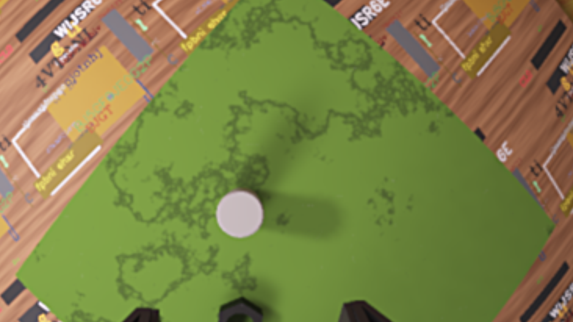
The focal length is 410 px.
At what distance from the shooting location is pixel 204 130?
0.359 meters

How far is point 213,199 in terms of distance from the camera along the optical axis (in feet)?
1.174

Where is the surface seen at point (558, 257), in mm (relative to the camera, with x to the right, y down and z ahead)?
(316, 108, 392)

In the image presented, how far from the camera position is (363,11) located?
37.8 cm

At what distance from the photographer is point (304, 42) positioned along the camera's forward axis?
37.1cm

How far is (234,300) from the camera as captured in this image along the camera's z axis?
1.156ft

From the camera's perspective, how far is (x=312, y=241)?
0.365 m

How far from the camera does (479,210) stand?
38.2 centimetres

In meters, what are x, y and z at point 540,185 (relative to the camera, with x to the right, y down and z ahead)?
(0.282, 0.027, 0.392)

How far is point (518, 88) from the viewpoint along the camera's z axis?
0.393 m
